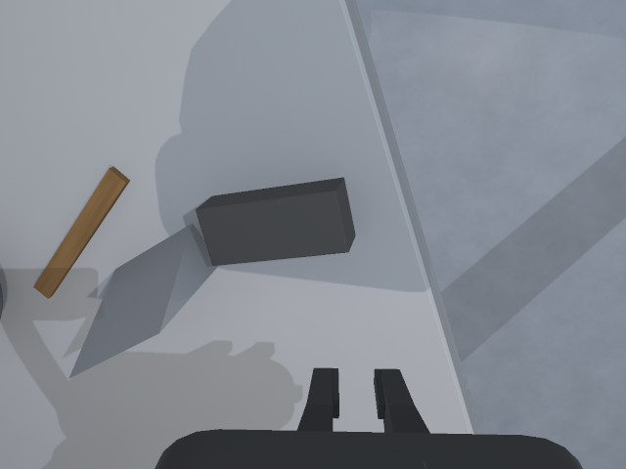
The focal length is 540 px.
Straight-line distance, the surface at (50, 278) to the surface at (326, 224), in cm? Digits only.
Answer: 17.9
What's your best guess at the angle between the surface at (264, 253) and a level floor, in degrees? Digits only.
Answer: 0
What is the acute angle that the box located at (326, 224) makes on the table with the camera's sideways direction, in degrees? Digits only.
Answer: 12
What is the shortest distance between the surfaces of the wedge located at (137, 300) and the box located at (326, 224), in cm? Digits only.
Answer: 0.9
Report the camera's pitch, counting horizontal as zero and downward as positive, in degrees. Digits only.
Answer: 63
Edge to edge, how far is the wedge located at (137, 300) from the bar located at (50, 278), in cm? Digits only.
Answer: 2.1
